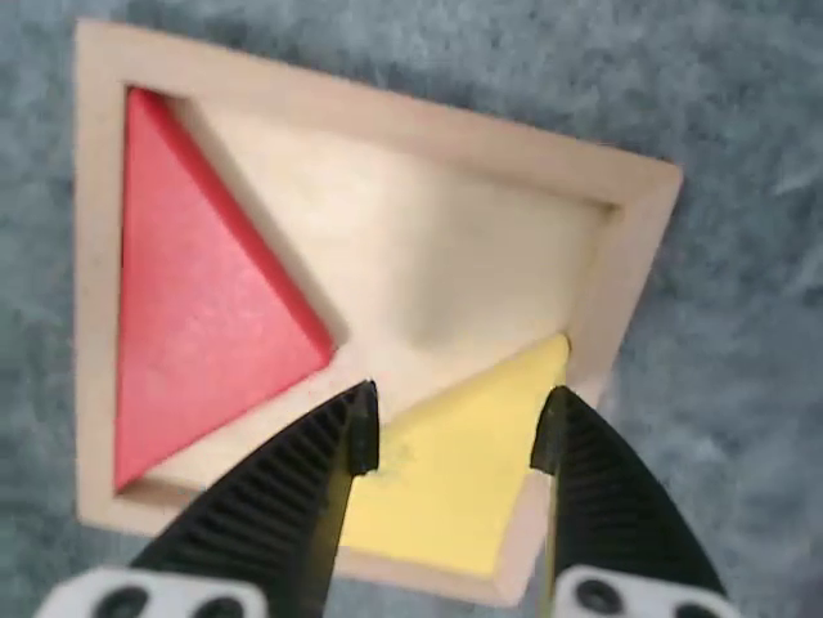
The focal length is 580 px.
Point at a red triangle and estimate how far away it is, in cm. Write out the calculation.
Position in the image: (221, 334)
Endpoints: (122, 288), (300, 294)
Size in pixels = √((300 − 122)² + (294 − 288)²) = 178 px
Actual size ≈ 4.1 cm
Distance = focal length × actual size / size in pixels = 580 × 4.1 / 178 = 13.4 cm
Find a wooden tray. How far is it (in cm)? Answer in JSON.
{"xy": [450, 237], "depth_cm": 13.0}
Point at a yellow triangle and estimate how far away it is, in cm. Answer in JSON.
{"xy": [435, 507], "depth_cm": 15.7}
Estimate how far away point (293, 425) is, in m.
0.109
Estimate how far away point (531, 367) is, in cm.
14.0
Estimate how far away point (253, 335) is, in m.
0.137
